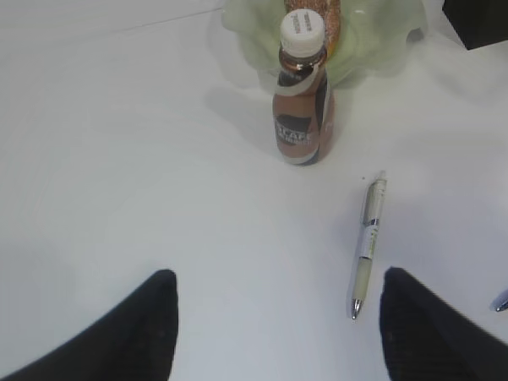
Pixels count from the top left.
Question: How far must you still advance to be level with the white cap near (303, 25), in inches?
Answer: Around 8.6 inches

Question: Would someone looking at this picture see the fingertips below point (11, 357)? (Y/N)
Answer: N

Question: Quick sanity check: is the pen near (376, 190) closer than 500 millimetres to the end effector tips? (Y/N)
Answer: Y

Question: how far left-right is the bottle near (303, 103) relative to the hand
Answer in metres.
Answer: Right 0.023 metres

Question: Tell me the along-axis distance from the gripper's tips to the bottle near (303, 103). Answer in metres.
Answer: Around 0.246 metres

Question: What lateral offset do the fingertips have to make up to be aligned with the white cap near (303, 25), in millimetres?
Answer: Right 19 millimetres

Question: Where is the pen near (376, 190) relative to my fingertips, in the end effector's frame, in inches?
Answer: Right 3.9 inches, then down 2.9 inches, then forward 10.9 inches

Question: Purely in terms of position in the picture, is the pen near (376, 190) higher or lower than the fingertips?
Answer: Higher

